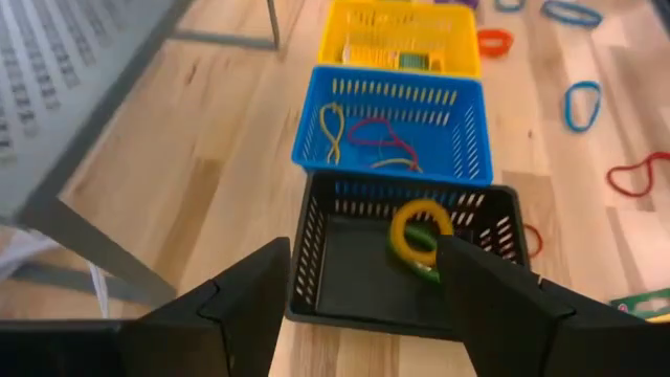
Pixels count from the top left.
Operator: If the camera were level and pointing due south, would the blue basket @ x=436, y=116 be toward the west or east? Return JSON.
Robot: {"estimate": "west"}
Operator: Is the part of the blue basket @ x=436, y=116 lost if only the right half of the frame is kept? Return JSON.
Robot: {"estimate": "no"}
